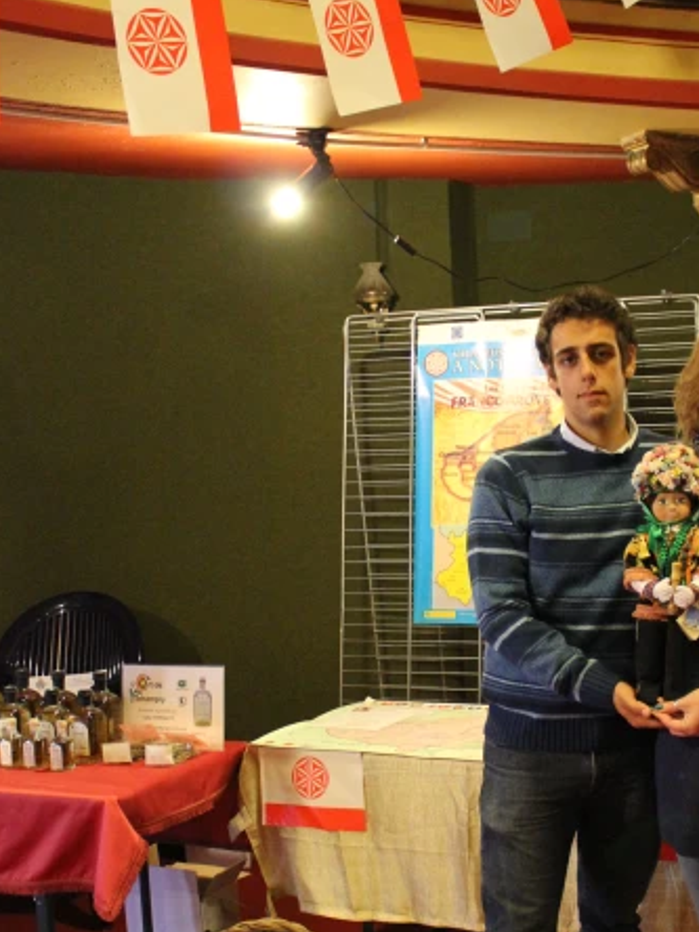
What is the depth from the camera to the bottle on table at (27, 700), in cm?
317.0
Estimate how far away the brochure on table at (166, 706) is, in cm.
310.4
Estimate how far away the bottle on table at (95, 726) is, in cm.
311.5
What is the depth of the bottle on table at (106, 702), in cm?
317.0
